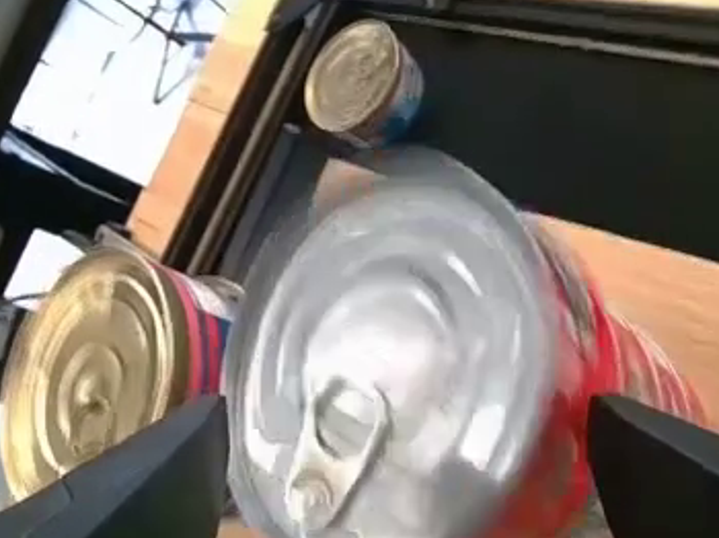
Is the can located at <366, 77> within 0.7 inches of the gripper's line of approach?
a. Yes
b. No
b
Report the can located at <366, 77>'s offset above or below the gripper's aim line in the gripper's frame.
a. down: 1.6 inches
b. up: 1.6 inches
b
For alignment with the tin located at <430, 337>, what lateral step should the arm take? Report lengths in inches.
Right: 0.2 inches.
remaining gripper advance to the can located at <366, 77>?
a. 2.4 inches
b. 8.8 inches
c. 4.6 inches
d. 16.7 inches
d
